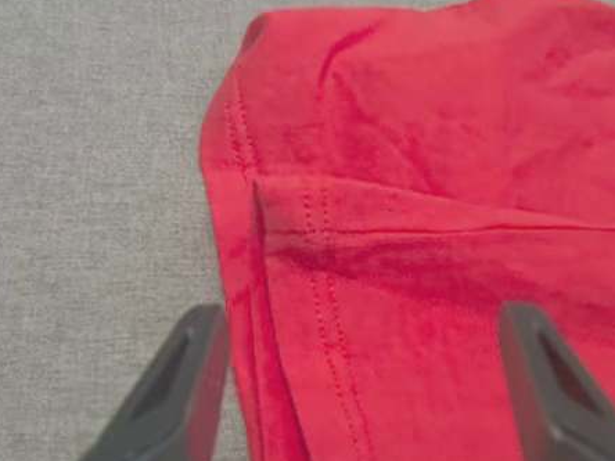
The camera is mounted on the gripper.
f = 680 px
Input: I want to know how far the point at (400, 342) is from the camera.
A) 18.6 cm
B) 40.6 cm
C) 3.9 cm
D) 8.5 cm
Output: A)
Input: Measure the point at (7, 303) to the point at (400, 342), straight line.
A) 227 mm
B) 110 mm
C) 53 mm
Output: B)
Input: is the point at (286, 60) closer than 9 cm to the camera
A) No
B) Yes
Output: A)
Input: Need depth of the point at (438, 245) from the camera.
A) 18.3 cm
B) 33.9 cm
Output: A)
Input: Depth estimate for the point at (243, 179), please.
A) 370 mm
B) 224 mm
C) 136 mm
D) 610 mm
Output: B)
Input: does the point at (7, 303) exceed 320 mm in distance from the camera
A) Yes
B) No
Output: B)
